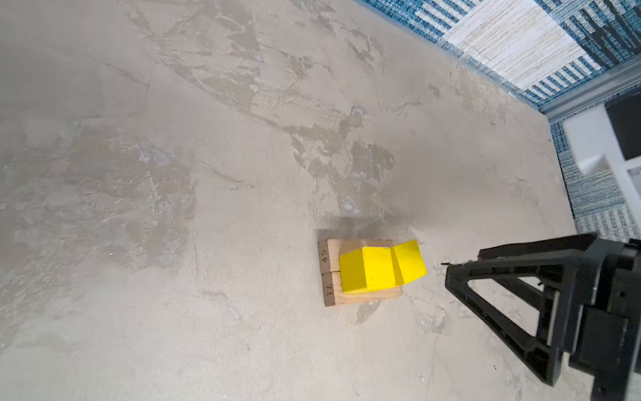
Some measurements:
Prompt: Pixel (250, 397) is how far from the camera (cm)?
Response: 23.2 cm.

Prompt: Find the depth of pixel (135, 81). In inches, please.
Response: 10.0 in.

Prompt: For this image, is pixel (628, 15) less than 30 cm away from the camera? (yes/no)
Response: No.

